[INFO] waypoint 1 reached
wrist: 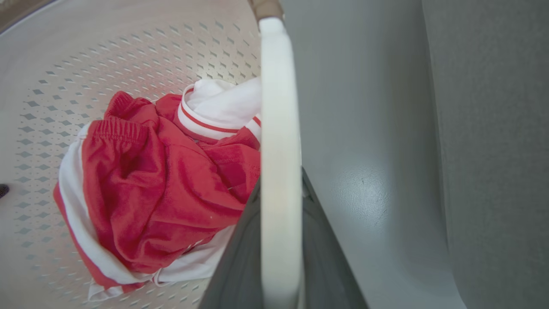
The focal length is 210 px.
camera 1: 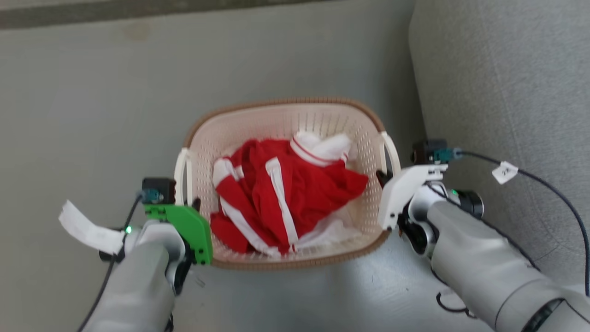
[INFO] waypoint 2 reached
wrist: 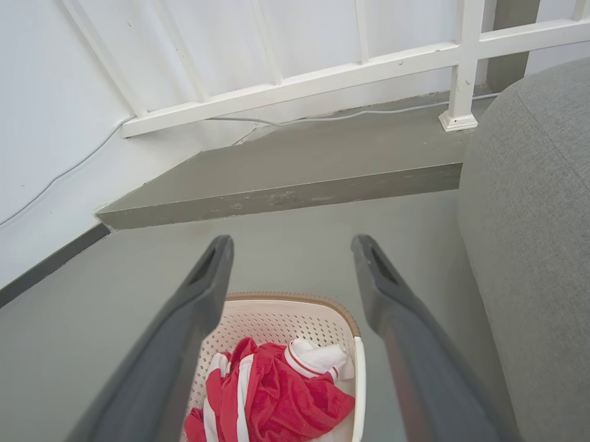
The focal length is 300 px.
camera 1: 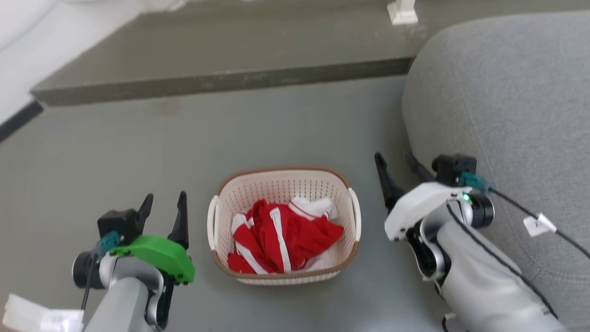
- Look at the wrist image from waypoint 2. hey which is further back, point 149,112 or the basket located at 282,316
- point 149,112
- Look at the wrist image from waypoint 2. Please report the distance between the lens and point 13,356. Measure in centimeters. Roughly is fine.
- 67 centimeters
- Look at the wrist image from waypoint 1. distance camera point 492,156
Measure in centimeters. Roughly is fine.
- 16 centimeters
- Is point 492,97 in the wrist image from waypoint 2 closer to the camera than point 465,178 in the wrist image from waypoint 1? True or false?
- false
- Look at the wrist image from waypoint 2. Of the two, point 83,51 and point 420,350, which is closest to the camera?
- point 420,350
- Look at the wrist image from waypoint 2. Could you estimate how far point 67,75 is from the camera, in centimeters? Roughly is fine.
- 68 centimeters
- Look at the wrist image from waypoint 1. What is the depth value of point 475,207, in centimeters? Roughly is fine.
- 18 centimeters
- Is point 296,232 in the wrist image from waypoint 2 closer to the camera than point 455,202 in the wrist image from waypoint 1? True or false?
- false
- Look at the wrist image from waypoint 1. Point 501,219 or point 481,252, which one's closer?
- point 501,219
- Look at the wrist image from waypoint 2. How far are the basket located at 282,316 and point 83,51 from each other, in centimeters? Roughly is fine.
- 76 centimeters
